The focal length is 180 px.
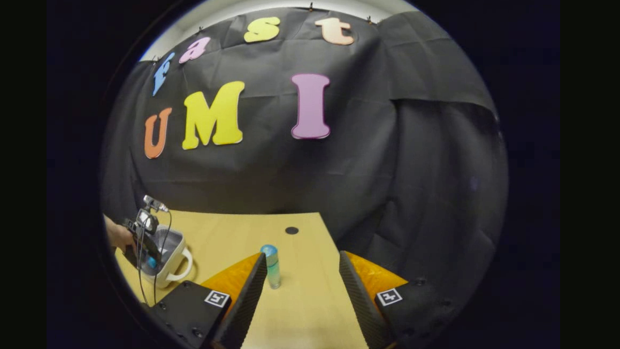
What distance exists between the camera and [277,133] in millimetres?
754

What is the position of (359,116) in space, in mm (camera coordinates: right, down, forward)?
(243, -328, 807)

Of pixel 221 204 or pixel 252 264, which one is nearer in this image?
pixel 252 264

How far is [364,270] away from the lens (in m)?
0.10

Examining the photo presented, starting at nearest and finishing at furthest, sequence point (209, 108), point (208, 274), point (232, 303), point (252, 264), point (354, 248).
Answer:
point (232, 303) → point (252, 264) → point (208, 274) → point (209, 108) → point (354, 248)

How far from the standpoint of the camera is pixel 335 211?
905mm

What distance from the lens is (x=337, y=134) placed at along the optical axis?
2.643ft

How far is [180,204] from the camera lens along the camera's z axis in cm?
74.1

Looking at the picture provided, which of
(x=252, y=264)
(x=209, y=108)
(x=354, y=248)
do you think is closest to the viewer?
(x=252, y=264)

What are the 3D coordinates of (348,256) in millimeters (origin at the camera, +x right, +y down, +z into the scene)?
(33, 74, 126)

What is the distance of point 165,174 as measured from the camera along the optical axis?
0.68 meters

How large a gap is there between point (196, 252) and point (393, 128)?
1109 millimetres

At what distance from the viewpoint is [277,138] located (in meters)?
0.76

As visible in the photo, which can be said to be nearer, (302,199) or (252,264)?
(252,264)

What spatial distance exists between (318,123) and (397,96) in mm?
509

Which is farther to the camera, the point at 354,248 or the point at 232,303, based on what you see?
the point at 354,248

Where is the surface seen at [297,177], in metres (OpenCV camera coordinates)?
(-0.059, 0.014, 0.825)

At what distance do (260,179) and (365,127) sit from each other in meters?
0.59

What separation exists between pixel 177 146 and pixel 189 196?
1.011 feet

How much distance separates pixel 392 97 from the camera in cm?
82.9

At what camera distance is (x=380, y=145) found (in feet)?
2.81

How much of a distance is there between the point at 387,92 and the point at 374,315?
1047 millimetres

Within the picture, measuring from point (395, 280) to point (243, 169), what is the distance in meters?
0.79
